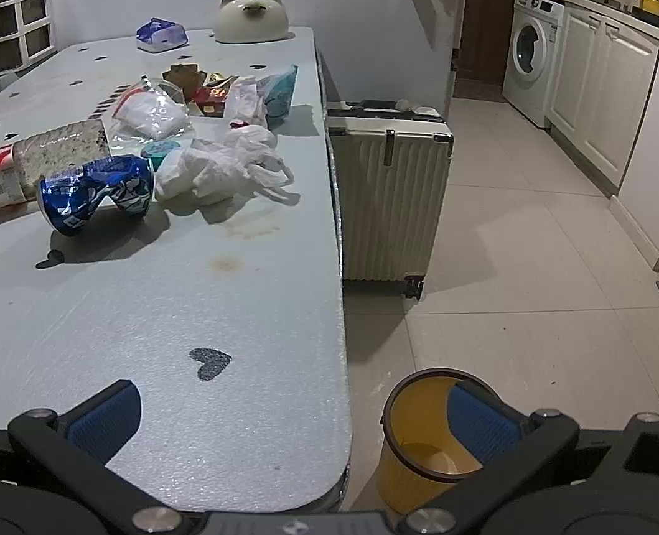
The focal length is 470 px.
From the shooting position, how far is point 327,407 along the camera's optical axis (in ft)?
0.88

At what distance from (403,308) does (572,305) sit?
627 millimetres

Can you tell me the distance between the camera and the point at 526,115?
9.235ft

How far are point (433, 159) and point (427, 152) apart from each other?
2.7cm

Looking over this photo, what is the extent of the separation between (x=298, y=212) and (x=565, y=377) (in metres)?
1.15

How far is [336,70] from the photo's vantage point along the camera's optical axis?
48.28 inches

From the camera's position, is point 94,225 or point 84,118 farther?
point 84,118

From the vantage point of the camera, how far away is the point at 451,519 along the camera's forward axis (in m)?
0.06

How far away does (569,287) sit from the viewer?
1.54 metres

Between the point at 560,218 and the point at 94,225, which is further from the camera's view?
the point at 560,218

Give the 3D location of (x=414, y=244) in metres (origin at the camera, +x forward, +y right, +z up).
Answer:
(1.346, 0.248, 0.068)

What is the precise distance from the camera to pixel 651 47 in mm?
1514

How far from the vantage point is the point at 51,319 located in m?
0.31

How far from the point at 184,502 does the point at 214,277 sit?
0.600 ft

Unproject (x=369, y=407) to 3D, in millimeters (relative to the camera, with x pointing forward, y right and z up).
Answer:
(1146, 104, -354)

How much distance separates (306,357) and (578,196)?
221.7 cm

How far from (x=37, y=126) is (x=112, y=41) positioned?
637 mm

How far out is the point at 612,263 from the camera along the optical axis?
5.481 feet

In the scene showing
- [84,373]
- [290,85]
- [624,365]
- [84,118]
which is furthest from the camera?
[624,365]

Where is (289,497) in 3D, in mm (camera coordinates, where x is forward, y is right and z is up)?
(222, -20, -120)

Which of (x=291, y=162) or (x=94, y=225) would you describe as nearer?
(x=94, y=225)

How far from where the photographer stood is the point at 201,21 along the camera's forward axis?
1114 millimetres

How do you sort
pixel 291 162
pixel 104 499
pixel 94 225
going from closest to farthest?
pixel 104 499, pixel 94 225, pixel 291 162
